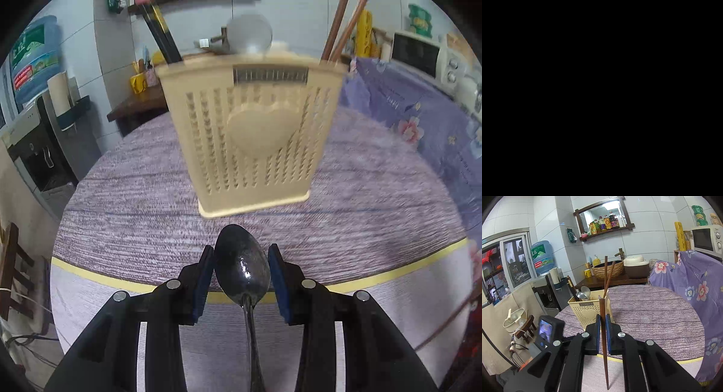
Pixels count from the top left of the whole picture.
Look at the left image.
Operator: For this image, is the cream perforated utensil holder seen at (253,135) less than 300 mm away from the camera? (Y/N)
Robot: Y
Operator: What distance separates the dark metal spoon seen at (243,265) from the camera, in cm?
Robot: 11.4 cm or so.
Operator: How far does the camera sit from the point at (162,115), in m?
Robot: It's roughly 0.411 m from the lens.
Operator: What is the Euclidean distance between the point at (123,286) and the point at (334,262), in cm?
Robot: Around 21.4 cm.
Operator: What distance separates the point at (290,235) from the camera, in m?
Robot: 0.182 m or so.
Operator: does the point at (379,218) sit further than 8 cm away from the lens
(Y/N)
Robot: Y
